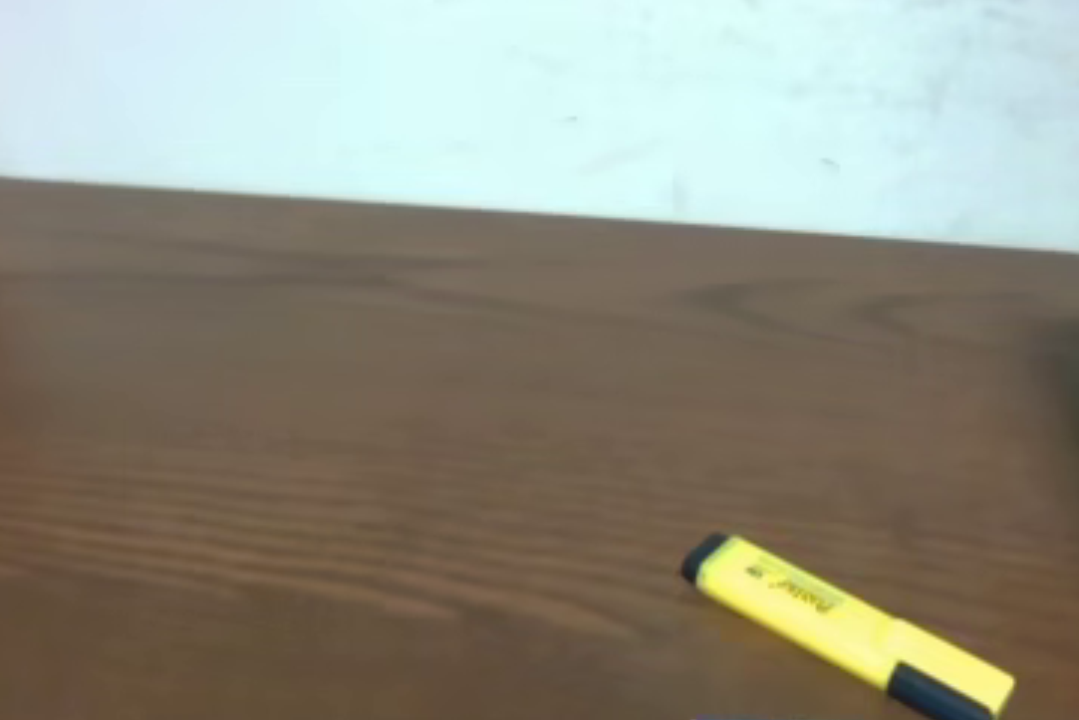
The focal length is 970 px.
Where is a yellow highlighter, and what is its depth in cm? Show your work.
Pixel: (928, 676)
Edge pixels: (699, 547), (1000, 713)
Size in the image = sqrt((1000 - 699)^2 + (713 - 547)^2) = 344 px
Physical size: about 11.3 cm
Depth = focal length * physical size / size in the image = 970 * 11.3 / 344 = 31.9 cm
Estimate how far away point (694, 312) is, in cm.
51.6
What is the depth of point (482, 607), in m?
0.34
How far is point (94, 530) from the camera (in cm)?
36.3
